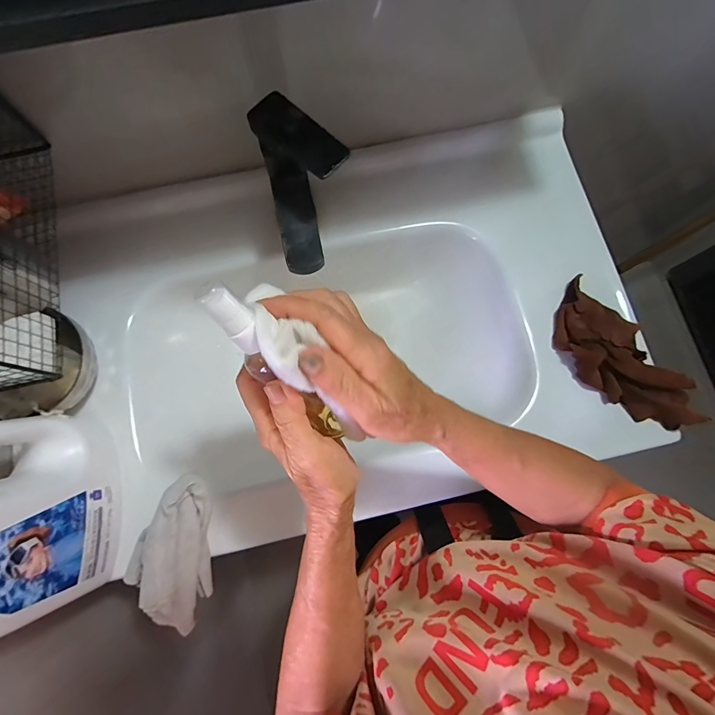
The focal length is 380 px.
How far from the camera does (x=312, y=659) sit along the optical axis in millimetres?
268

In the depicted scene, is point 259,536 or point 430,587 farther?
point 259,536

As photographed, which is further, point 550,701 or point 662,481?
point 662,481

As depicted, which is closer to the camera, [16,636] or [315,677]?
[315,677]

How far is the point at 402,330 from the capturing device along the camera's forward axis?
1.920 ft

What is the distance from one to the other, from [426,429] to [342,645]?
17.8 centimetres

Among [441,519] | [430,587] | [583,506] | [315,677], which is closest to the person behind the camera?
[315,677]

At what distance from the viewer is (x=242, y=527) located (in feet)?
1.444

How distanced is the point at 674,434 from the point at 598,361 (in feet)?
0.421

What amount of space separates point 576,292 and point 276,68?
18.27 inches

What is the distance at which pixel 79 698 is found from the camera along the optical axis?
19.50 inches

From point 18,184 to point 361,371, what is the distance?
1.375 ft

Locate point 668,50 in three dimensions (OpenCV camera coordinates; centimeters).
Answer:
(66.7, -65.8, 80.5)

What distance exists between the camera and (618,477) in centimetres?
30.5

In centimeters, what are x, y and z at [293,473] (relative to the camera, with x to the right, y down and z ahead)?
(-4.1, 7.4, 24.0)

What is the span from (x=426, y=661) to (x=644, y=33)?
4.123ft

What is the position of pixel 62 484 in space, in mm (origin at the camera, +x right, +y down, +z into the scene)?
(-302, 130, 384)

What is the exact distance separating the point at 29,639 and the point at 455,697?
53.6 cm

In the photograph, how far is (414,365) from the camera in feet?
1.928

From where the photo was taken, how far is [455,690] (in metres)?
0.232

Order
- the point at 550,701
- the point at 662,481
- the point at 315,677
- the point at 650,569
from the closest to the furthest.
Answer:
the point at 550,701
the point at 650,569
the point at 315,677
the point at 662,481

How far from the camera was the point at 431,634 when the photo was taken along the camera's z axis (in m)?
0.269

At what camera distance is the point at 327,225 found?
572 millimetres
